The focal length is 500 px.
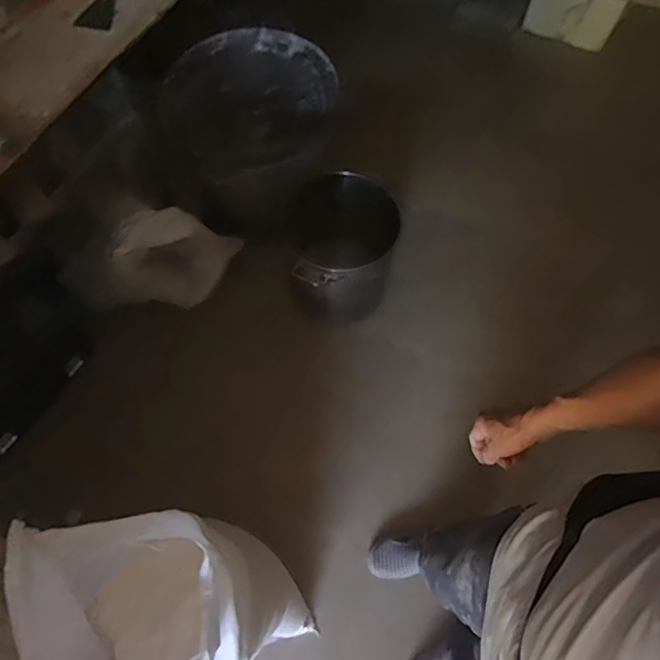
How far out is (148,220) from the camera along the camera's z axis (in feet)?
4.124

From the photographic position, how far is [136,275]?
1.316m

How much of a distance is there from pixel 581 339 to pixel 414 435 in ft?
2.738

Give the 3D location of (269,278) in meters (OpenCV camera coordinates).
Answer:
(-0.195, -0.164, 1.585)

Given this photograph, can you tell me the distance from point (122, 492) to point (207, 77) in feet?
4.017

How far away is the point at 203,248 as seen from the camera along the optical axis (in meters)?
1.314

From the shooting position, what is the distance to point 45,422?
4.539 ft

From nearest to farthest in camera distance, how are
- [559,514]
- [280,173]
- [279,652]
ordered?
[559,514] < [279,652] < [280,173]

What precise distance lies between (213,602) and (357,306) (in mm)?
1058

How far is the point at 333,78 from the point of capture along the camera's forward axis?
4.774 ft

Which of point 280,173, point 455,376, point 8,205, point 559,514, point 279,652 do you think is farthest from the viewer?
point 455,376

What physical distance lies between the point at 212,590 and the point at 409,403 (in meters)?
1.062

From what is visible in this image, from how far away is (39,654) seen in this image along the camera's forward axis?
68.6 cm

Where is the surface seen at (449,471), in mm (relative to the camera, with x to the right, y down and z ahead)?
(379, 451, 1576)

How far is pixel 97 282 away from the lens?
1.697 meters

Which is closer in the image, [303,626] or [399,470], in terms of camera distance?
[303,626]

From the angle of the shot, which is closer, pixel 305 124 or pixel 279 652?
pixel 279 652

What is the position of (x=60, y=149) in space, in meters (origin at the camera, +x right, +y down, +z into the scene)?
(-0.825, -0.552, 1.517)

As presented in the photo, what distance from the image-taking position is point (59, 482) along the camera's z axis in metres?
1.312

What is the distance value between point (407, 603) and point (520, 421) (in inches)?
35.43

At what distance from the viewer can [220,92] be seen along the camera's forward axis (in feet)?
4.962

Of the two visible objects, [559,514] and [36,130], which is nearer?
[559,514]

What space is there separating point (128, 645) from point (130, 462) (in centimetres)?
52.9
